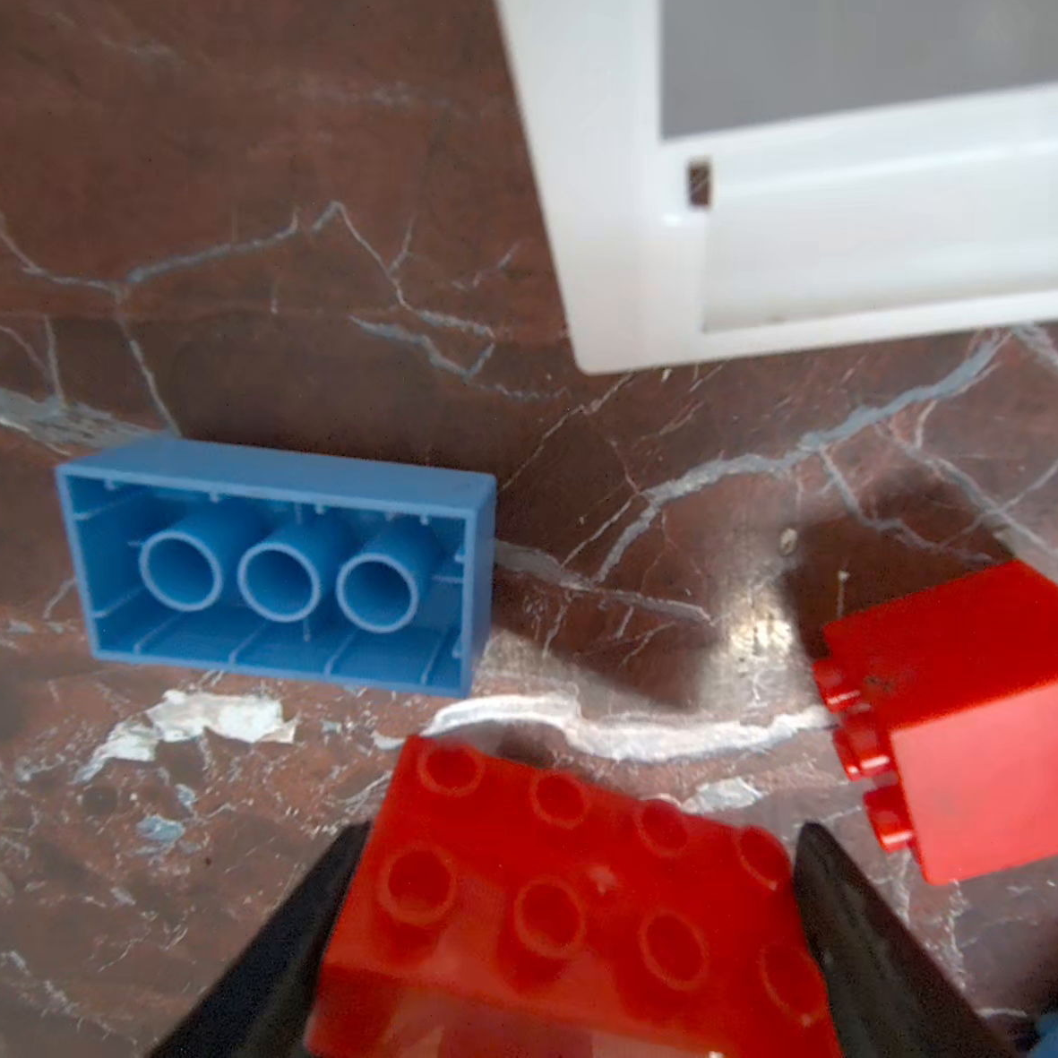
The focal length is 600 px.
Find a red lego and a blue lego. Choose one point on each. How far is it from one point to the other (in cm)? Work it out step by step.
Red lego: pixel (563, 921), depth ≈ 7.4 cm
Blue lego: pixel (276, 563), depth ≈ 10.2 cm
Offset across the image ≈ 6.3 cm
Depth offset = 10.2 - 7.4 = 2.8 cm
Distance = √(offset across the image² + depth offset²) = √(6.3² + 2.8²) = 6.9 cm
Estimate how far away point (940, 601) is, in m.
0.112
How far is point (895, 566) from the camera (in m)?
0.116
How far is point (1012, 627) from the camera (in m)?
0.101
